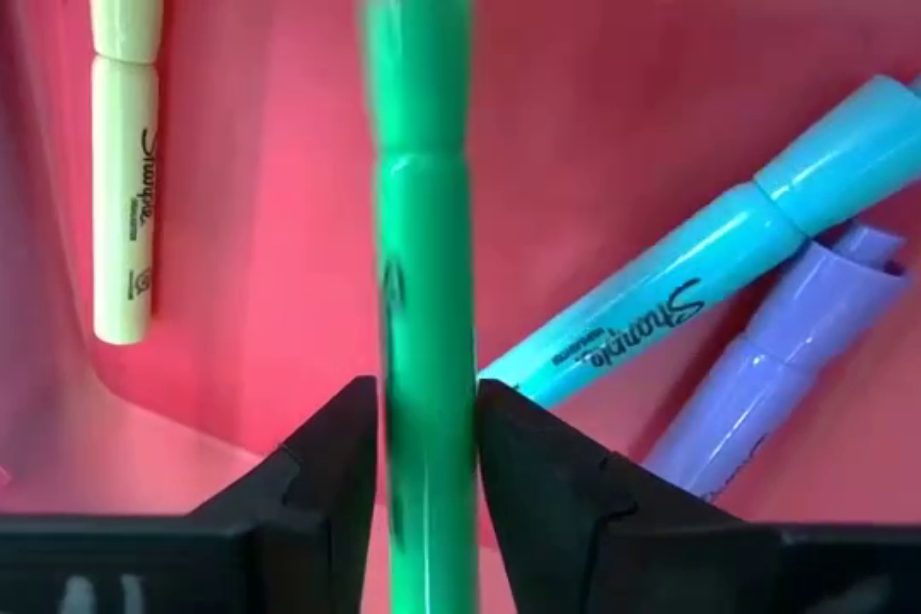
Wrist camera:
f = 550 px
If the image is given a quarter turn clockwise, would the pale yellow marker at (125,188) end up above or below the purple marker at (766,393)? -> above
A robot must accept the correct claim about distance to the camera. Which does it accept: the green marker at (423,256) is nearer or the pale yellow marker at (125,188) is nearer? -> the green marker is nearer
Reading the image from left to right, which do you come to first, the purple marker at (766,393) or the pale yellow marker at (125,188)? -> the pale yellow marker
From the viewpoint of someone facing the lens, which side is the green marker at (423,256) on when compared to the light blue marker at (706,290), left or right? -> right
In which direction, right or left, would the light blue marker at (706,290) travel across the frame if it were brought toward the middle? -> left
If you pan a magnifier upward starting at the photo's bottom edge, which of the purple marker at (766,393) or the light blue marker at (706,290) does it pass over first? -> the purple marker
